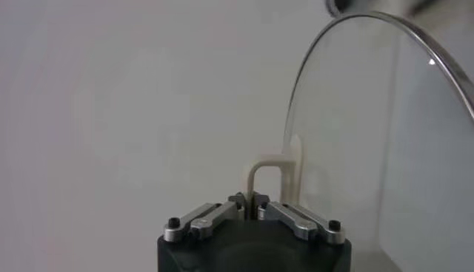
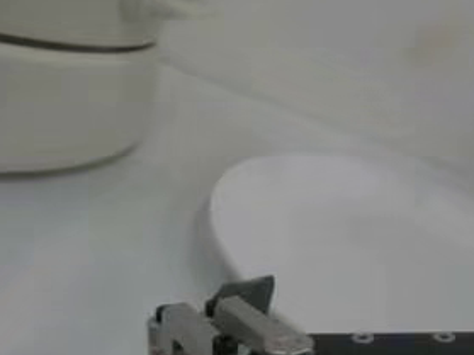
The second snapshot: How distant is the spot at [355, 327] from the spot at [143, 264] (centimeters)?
12.5
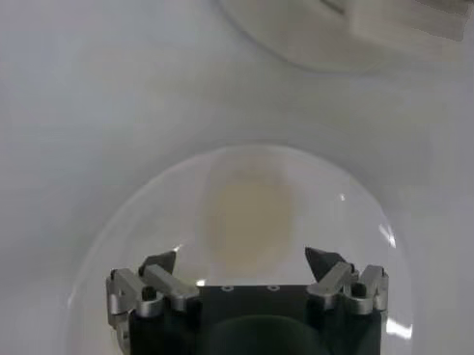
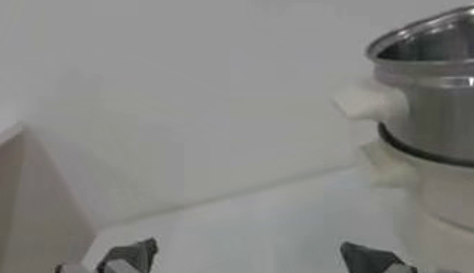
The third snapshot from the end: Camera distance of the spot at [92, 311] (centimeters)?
29.3
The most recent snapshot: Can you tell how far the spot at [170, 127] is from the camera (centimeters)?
74.3
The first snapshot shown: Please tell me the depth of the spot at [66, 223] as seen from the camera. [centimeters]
69.1
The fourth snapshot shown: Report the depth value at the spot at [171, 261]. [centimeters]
63.3
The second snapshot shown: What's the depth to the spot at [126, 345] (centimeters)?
27.5
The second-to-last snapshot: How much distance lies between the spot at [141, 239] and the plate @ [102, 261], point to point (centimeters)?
3.3
